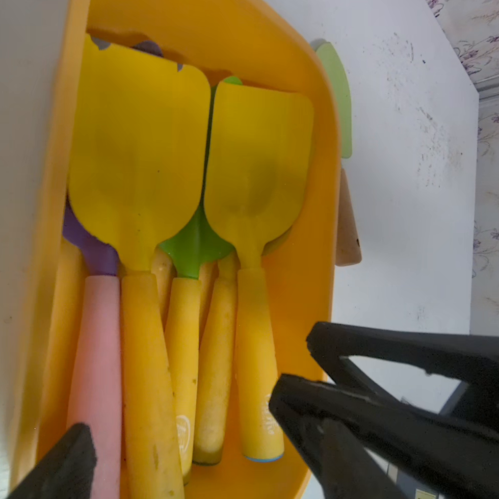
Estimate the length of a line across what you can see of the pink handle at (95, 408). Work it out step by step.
Real span ≈ 2.3 cm
Edges: (68, 408), (122, 408)
Span in the image = 122 - 68 = 54 px
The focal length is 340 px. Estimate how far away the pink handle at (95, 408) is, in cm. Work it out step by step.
Distance from the camera = focal length · real span / span in the image = 340 · 2.3 / 54 = 14.5 cm
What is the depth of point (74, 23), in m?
0.110
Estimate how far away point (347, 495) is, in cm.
8.1
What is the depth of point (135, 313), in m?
0.167
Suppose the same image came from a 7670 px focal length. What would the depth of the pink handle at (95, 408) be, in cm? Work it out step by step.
Distance from the camera = focal length · real span / span in the image = 7670 · 2.3 / 54 = 326.7 cm
